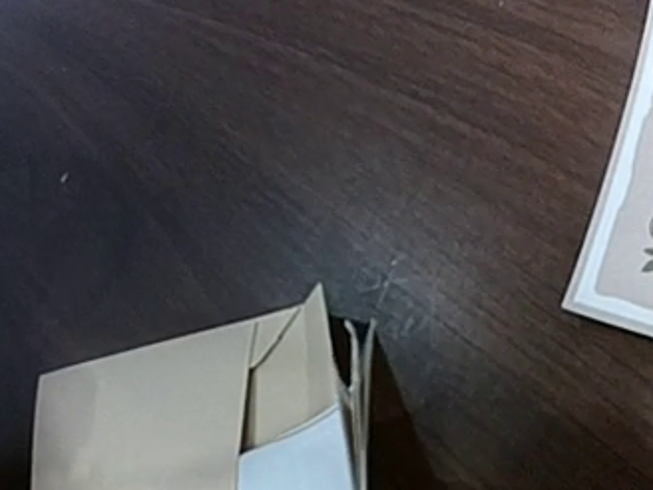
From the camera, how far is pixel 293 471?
15.7 centimetres

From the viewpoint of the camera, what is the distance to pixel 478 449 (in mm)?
142

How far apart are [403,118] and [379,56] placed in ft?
0.089

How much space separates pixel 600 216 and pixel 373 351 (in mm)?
64

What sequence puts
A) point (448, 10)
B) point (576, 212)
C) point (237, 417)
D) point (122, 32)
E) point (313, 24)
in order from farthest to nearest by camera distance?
point (122, 32), point (313, 24), point (448, 10), point (237, 417), point (576, 212)

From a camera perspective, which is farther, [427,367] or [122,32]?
[122,32]

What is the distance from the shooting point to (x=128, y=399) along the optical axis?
0.197 meters

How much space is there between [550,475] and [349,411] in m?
0.050

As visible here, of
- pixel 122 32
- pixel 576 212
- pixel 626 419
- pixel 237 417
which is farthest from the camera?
pixel 122 32

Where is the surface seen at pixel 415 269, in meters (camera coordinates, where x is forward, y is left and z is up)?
(0.168, -0.022, -0.006)

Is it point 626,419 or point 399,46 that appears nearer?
point 626,419

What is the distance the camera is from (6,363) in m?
0.235

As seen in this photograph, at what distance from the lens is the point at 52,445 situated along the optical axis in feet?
0.678

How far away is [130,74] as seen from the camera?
270 mm

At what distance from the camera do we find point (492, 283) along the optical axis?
6.19 inches

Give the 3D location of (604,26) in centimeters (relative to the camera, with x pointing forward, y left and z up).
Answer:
(17.1, -7.6, 6.2)

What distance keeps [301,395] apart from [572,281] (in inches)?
2.85

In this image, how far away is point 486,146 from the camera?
0.174 meters

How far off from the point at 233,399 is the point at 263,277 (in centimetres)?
3.5

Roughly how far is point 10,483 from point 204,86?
158 millimetres

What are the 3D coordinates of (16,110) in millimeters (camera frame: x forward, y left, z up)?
(311, 154, 70)

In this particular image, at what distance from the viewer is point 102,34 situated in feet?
0.975
